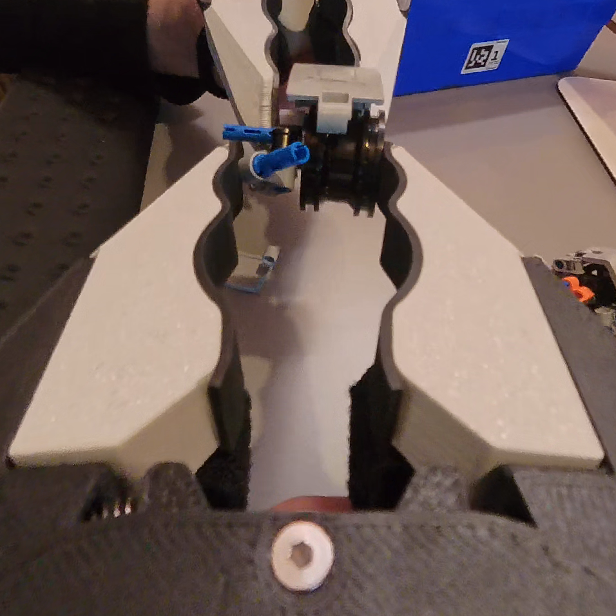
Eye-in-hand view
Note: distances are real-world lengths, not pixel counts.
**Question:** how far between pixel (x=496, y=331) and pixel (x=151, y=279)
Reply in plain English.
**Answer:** The direct distance between pixel (x=496, y=331) and pixel (x=151, y=279) works out to 5.6 cm.

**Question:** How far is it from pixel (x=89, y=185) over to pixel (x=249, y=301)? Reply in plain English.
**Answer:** Measured point to point, pixel (x=89, y=185) and pixel (x=249, y=301) are 11.5 cm apart.

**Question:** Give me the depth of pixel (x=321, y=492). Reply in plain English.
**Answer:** The photo places pixel (x=321, y=492) at a depth of 23.3 cm.

